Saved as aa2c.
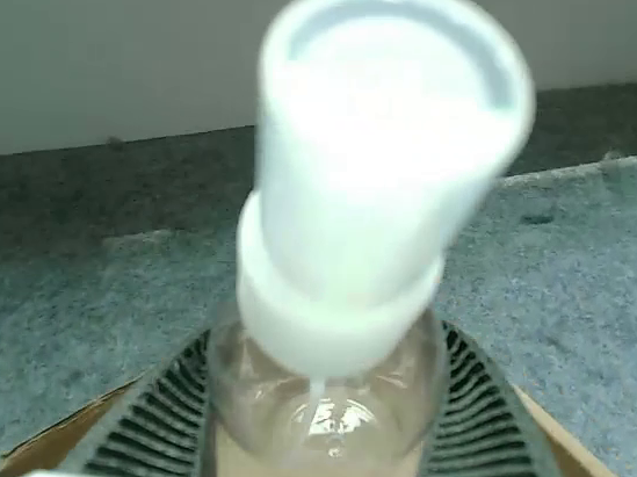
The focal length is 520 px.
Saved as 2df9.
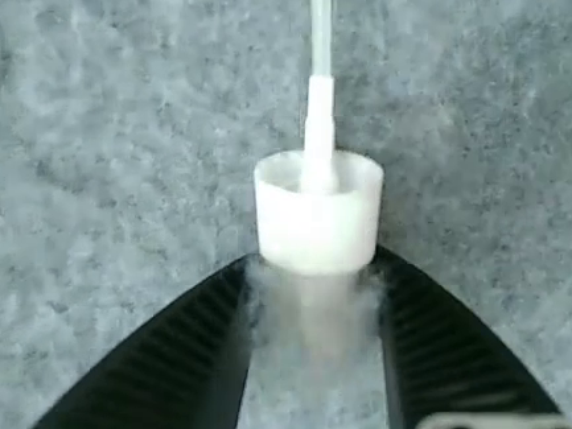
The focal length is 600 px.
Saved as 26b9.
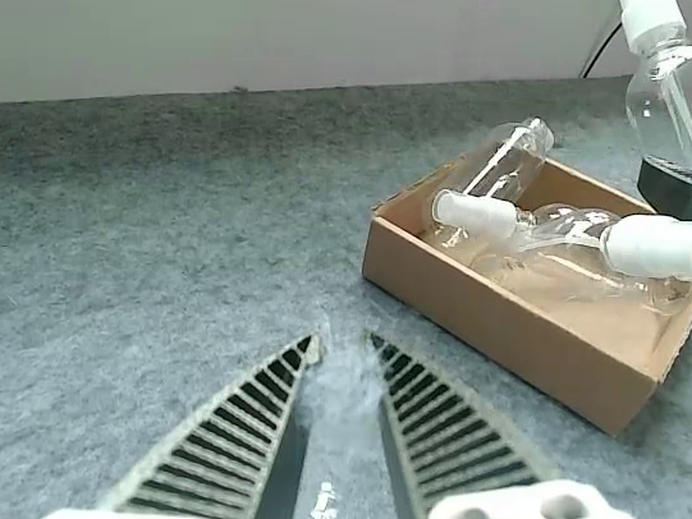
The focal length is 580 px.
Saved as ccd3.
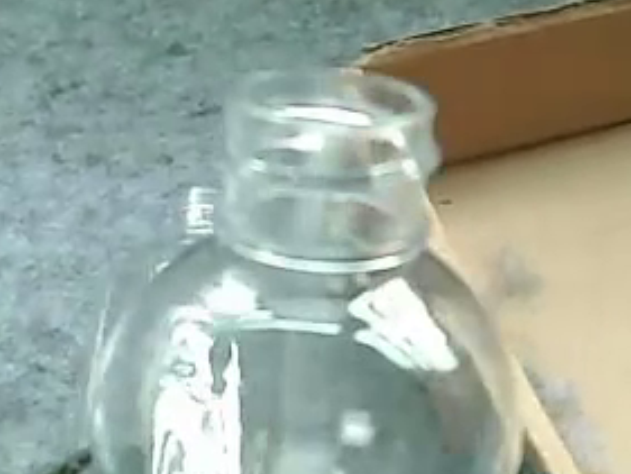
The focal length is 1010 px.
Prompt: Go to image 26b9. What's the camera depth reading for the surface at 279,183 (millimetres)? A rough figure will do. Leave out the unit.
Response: 383

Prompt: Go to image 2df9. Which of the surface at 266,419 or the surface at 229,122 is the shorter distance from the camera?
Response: surface at 229,122

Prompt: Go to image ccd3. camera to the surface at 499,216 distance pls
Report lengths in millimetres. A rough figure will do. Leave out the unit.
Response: 251

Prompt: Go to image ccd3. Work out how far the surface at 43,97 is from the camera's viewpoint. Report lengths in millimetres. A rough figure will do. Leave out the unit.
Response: 283

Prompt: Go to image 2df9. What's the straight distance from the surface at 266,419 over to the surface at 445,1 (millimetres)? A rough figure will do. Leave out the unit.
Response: 107

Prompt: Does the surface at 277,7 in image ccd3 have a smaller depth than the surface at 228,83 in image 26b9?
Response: yes

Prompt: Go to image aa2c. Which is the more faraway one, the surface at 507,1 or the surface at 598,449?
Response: surface at 507,1

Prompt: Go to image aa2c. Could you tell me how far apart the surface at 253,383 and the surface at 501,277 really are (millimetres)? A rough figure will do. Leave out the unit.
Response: 197

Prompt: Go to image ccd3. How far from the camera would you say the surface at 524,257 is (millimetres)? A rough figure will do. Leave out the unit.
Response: 242

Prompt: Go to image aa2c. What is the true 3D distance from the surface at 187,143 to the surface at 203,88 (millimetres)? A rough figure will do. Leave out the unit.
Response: 38

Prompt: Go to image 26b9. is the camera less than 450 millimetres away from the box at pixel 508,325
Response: yes

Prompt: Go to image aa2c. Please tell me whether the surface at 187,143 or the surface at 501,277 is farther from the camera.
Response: surface at 187,143

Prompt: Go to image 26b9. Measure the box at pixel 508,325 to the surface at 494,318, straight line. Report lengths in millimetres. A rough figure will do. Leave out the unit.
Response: 7

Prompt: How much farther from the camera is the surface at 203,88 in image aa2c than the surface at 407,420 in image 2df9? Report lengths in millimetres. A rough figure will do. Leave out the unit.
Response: 255

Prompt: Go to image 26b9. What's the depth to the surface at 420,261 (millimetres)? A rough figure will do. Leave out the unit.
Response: 289

